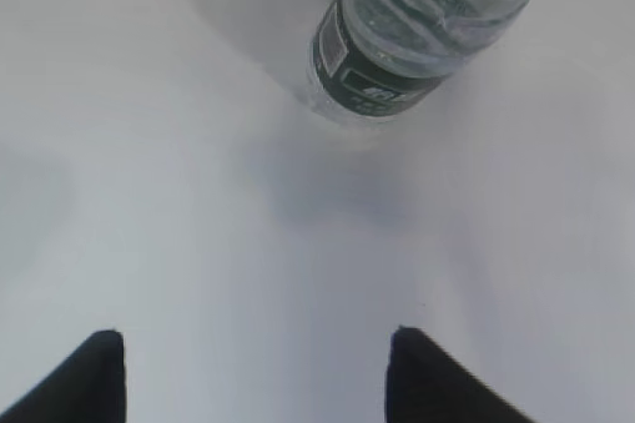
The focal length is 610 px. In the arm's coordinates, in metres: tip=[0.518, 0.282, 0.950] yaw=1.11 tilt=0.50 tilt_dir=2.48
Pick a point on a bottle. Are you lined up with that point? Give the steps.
Bottle: at (424, 0)
Spot straight below the gripper: (211, 322)
Error right in the image: about 0.057 m
Error up in the image: about 0.103 m
Image right, in the arm's axes = (cos(yaw), sin(yaw)) = (cos(1.11), sin(1.11)) = (0.445, 0.896)
Image up, in the arm's axes = (-sin(yaw), cos(yaw)) = (-0.896, 0.445)
Move = error right * image right + error up * image up = 0.057 * (0.445, 0.896) + 0.103 * (-0.896, 0.445) = (-0.067, 0.097) m
New position = tip + move = (0.518, 0.282) + (-0.067, 0.097) = (0.451, 0.379) m
Distance to move = sqrt((-0.067)^2 + 0.097^2) = 0.118 m
Lined up (within 0.02 m)? 0.118 >= 0.02, so no
